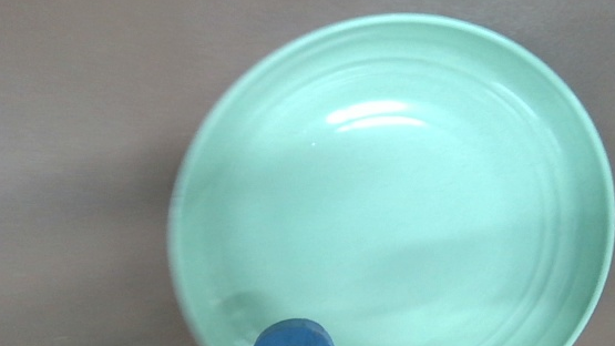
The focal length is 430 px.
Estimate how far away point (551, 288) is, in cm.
20.8
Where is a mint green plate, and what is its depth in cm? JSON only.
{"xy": [397, 185], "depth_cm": 20.6}
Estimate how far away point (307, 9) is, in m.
0.19
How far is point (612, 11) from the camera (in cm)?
19.1
